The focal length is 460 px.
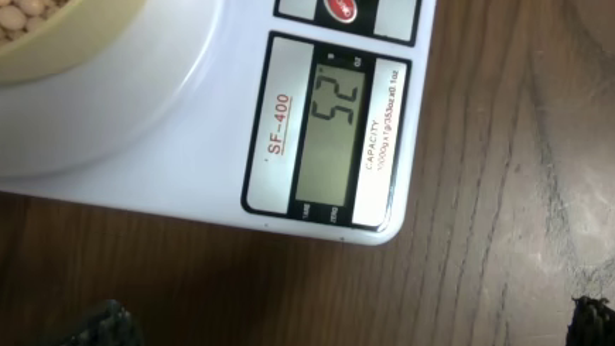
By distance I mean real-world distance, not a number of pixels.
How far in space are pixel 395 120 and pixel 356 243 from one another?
5.0 centimetres

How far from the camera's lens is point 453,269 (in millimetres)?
190

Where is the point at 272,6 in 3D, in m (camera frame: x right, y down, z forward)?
(-0.013, -0.062, 0.174)

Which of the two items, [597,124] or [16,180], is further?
[597,124]

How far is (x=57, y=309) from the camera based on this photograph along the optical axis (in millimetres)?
193

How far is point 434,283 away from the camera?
190mm

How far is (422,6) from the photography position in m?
0.180

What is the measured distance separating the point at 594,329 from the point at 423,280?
0.364 feet

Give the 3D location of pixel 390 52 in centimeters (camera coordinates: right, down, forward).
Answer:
(3.3, -4.7, 17.8)

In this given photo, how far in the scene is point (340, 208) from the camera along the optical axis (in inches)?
6.80

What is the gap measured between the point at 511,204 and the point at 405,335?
0.072 m

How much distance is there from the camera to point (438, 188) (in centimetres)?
19.2

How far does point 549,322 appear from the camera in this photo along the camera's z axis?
187 mm

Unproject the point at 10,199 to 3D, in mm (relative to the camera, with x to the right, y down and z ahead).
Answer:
(-118, 11, 197)

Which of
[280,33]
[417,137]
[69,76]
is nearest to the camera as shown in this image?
[69,76]

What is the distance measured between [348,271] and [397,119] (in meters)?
0.066

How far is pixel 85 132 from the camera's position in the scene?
15.4 cm

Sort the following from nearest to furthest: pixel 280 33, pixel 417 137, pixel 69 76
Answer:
1. pixel 69 76
2. pixel 280 33
3. pixel 417 137

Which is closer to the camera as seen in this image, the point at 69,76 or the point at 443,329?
the point at 69,76

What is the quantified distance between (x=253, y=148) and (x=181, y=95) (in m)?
0.031

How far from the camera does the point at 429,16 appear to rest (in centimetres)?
18.1

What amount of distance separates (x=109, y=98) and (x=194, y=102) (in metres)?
0.027

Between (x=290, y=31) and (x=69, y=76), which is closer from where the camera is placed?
(x=69, y=76)
